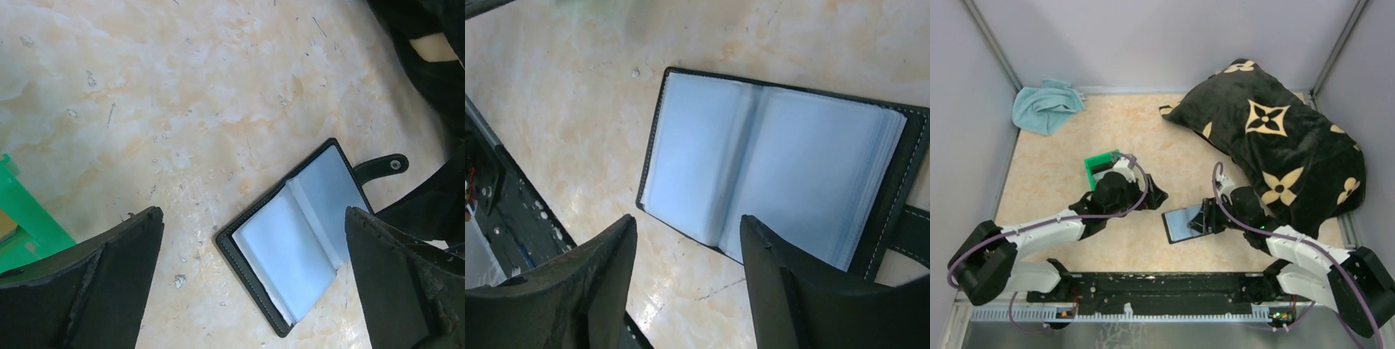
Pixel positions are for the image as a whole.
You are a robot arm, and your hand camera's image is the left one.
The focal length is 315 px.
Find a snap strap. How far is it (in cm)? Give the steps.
Pixel: (383, 166)
Edge pixels: (354, 176), (407, 159)
Apparent size = √((407 - 354)² + (176 - 159)²) = 56 px
True size ≈ 5.2 cm
Distance = focal length · true size / apparent size = 315 · 5.2 / 56 = 29.2 cm
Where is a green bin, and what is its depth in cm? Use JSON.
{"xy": [5, 196], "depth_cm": 11.4}
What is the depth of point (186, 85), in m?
0.23
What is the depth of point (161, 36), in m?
0.23
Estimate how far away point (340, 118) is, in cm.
32.0
